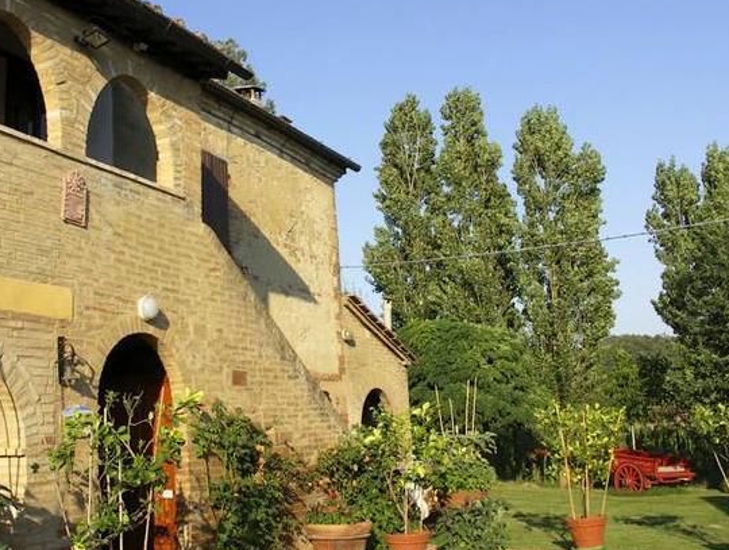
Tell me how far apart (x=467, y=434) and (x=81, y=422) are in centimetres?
842

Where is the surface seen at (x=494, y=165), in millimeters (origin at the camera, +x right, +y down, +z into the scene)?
(4461, -3766, 28314)

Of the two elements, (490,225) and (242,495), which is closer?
(242,495)

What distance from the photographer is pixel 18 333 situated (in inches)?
268

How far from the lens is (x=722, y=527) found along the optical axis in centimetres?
1452

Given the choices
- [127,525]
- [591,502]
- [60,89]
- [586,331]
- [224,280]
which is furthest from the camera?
[586,331]

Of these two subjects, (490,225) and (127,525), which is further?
(490,225)

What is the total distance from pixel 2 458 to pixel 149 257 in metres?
2.62

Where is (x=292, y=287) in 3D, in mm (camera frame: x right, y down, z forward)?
(-1240, 206, 13947)

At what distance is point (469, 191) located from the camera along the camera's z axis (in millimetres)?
28068

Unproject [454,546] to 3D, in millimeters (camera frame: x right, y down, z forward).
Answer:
(1276, 3884, 11912)

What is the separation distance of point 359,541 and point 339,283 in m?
6.41

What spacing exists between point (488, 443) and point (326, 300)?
3.86 meters

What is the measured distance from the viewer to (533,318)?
26130mm

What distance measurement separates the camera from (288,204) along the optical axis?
14.2 metres

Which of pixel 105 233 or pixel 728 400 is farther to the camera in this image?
pixel 728 400

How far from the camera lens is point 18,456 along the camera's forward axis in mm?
6673

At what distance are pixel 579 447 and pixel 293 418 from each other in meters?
4.54

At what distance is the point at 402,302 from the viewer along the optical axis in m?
27.9

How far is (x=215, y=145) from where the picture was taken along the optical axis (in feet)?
40.5

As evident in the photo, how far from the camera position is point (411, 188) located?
1144 inches

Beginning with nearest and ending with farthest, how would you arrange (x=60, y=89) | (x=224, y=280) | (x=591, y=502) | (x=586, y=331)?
(x=60, y=89) < (x=224, y=280) < (x=591, y=502) < (x=586, y=331)

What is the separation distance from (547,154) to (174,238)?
68.1ft
